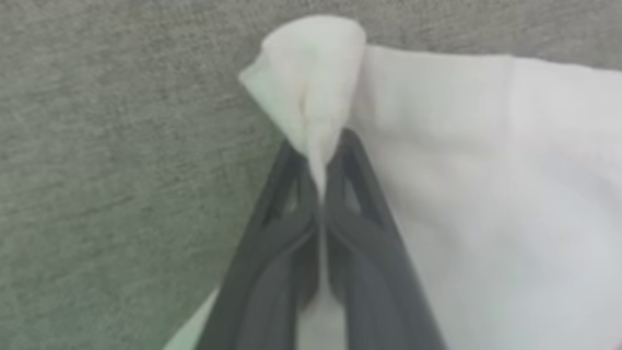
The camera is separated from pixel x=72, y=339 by 0.11 m.
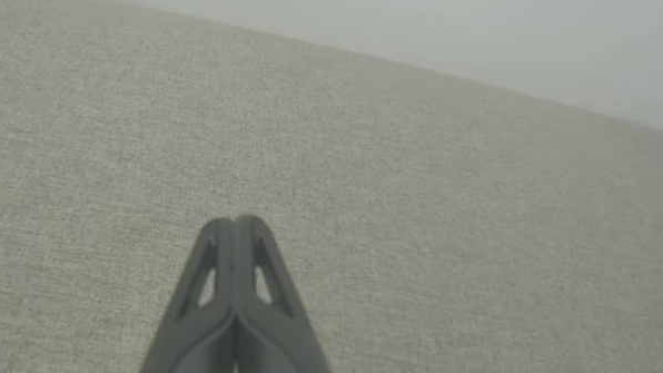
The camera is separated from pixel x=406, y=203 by 0.30 m.
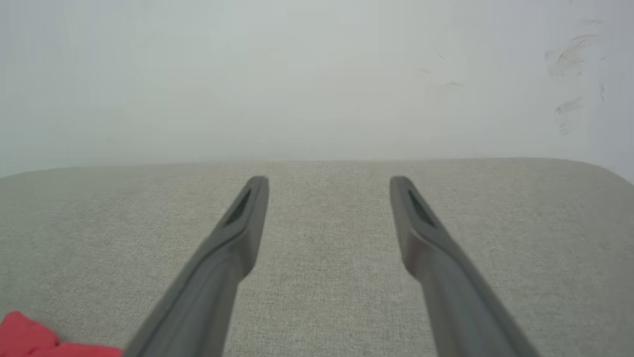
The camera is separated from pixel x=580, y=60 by 0.49 m.
